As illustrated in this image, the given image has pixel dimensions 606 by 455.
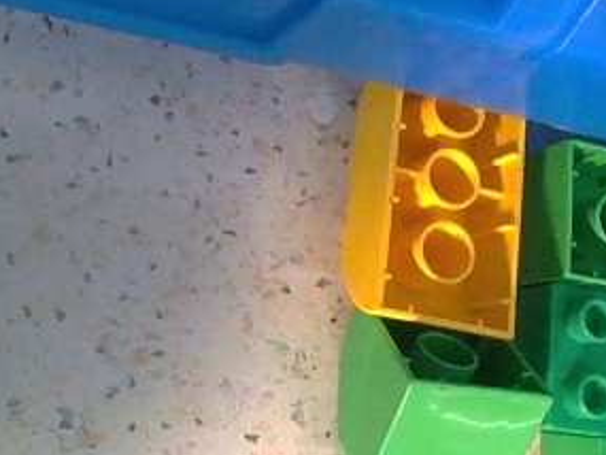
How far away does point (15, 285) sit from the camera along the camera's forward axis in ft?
0.532

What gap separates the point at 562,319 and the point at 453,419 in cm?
3.9

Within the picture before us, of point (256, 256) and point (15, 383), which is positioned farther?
point (256, 256)

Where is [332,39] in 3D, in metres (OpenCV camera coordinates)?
(0.005, -0.035, 0.154)

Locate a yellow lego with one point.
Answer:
(439, 207)

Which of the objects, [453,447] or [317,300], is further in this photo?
[317,300]

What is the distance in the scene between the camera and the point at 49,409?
16.1 cm

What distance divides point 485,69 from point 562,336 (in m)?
0.061

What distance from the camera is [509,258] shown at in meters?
0.179

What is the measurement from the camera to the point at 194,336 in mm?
175

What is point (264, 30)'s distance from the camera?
6.18 inches

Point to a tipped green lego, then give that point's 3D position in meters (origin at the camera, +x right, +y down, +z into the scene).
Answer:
(441, 419), at (0.026, 0.037, 0.163)

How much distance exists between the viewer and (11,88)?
6.63 inches

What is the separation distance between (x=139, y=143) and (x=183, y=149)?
0.010m

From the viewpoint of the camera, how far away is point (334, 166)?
195mm

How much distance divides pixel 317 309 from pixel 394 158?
3.8cm

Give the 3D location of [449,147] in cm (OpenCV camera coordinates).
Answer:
(3.1, -1.7, 18.2)

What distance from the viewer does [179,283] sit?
0.176 m
